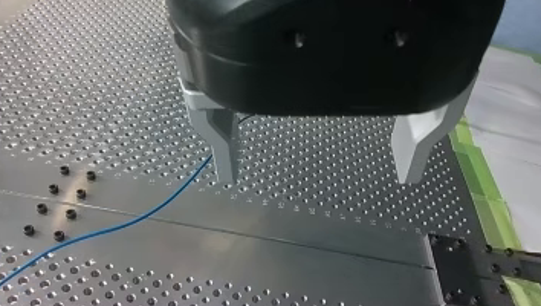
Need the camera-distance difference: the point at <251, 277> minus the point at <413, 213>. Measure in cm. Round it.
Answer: -12 cm
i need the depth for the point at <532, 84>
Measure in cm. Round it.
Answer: 99 cm
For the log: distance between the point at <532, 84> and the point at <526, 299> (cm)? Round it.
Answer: 62 cm
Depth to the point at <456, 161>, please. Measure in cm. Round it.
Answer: 72 cm
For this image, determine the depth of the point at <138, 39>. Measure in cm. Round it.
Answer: 80 cm
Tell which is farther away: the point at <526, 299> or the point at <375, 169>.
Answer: the point at <375, 169>
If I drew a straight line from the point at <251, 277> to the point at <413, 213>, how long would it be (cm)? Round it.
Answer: 25 cm
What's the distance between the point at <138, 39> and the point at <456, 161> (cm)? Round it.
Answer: 56 cm
